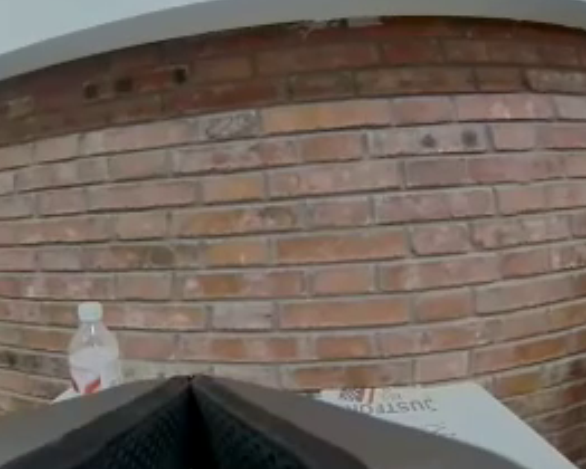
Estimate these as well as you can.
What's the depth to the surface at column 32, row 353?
Approximately 23.0 in

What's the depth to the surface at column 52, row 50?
Approximately 18.3 in

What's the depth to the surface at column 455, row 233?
Approximately 24.9 in

